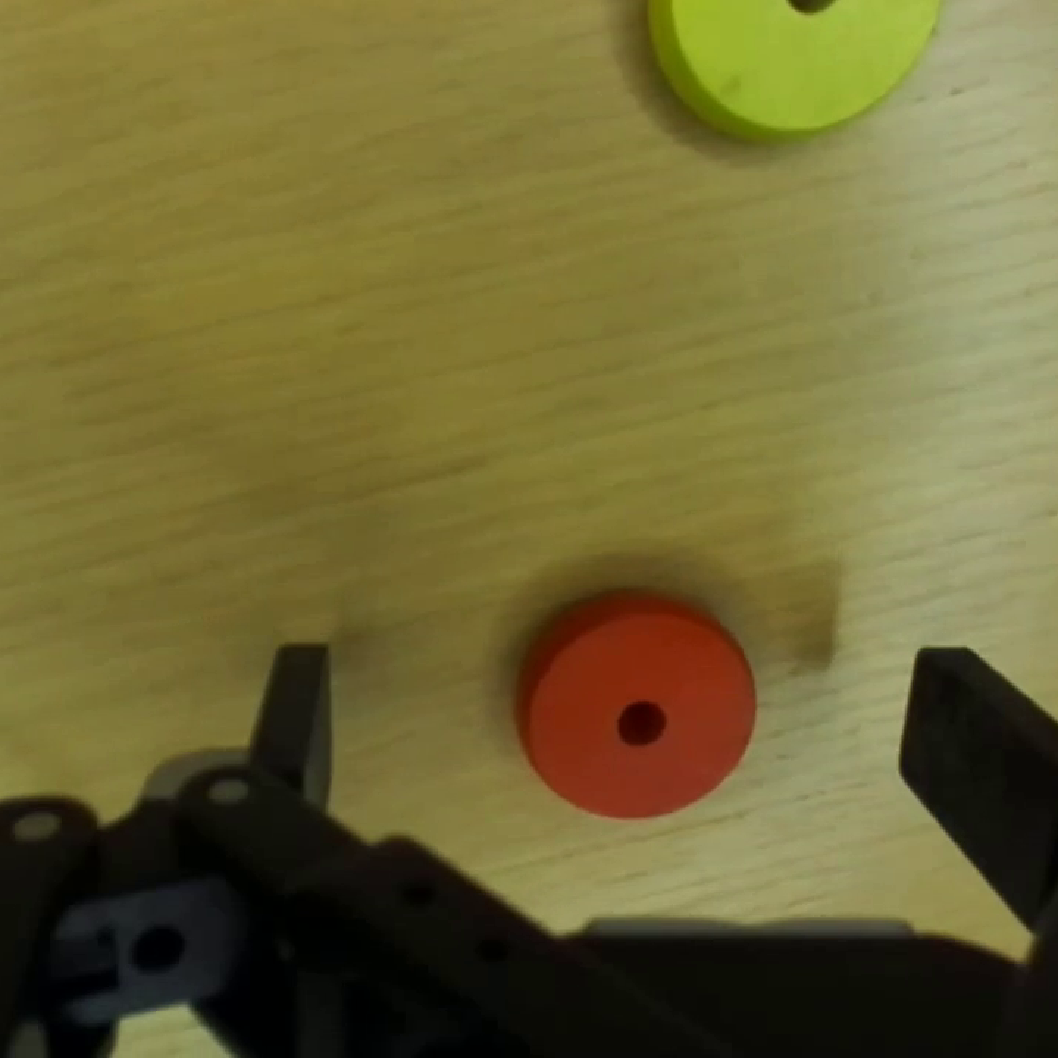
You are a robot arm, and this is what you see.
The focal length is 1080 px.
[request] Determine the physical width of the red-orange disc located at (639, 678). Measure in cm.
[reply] 3.7 centimeters
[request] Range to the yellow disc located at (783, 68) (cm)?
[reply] 13.8 centimeters
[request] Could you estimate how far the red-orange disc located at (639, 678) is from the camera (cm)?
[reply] 16.4 centimeters
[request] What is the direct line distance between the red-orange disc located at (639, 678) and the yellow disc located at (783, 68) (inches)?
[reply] 3.4 inches
